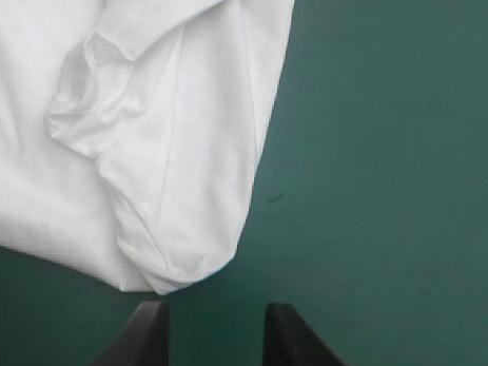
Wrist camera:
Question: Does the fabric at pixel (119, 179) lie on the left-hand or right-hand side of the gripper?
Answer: Left.

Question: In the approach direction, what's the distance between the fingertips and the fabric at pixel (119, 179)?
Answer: 13.8 centimeters.

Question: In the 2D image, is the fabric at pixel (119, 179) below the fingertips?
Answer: No.

